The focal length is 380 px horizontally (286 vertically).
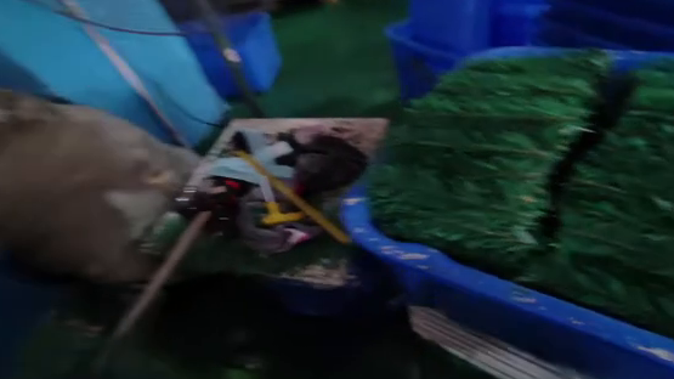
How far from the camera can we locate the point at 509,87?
15.66 inches

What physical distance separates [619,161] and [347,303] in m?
0.708

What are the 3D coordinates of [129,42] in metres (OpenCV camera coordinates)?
(-0.656, -0.615, 1.104)

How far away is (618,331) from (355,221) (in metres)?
0.222

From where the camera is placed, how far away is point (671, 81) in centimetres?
37.1

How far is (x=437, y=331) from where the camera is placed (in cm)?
86.6

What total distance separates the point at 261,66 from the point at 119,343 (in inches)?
67.74

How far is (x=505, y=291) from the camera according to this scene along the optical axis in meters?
0.333

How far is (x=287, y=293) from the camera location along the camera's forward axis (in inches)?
35.96

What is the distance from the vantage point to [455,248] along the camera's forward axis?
1.254 feet

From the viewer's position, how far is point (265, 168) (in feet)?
2.560

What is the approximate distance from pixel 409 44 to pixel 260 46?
2.868 feet

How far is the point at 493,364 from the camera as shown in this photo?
2.843ft

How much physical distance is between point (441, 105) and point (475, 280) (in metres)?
0.215

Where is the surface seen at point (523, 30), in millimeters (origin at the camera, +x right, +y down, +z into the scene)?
(647, -742, 1385)

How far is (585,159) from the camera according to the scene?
35.6 cm

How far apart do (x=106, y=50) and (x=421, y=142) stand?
1182mm

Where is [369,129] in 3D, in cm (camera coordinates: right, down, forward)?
(6.3, -16.6, 78.7)
